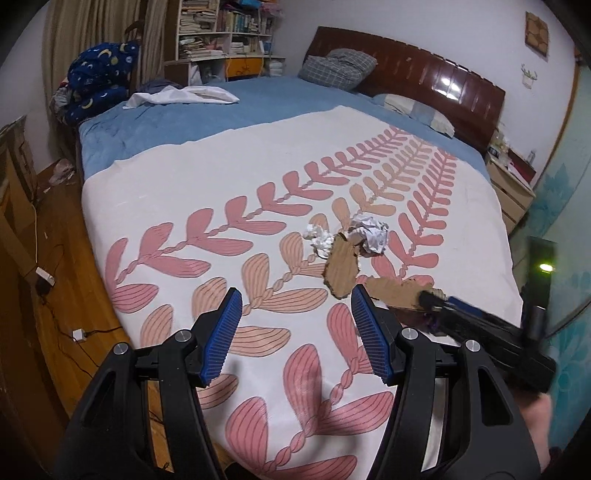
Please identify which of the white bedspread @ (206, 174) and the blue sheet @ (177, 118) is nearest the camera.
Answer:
white bedspread
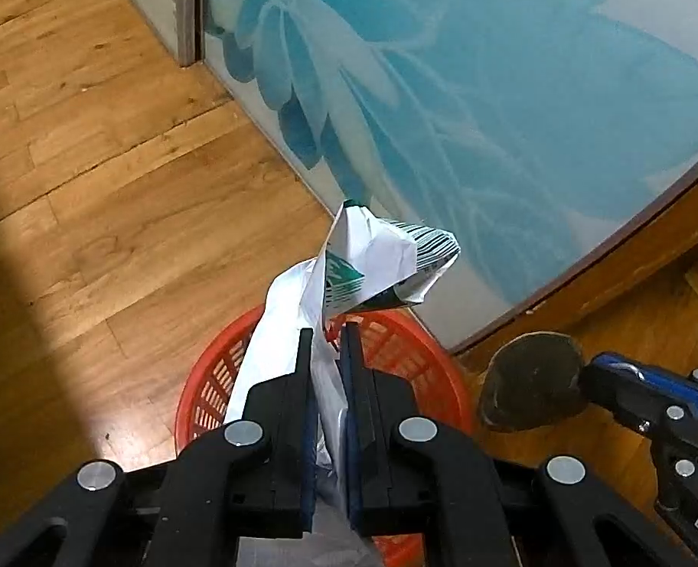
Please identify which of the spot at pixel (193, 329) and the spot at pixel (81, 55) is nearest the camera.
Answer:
spot at pixel (193, 329)
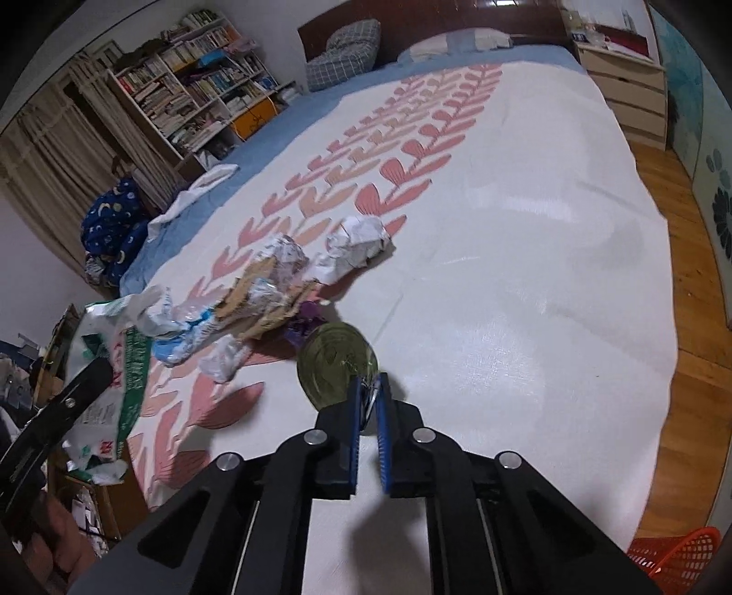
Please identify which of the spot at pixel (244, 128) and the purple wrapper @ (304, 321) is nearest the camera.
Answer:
purple wrapper @ (304, 321)
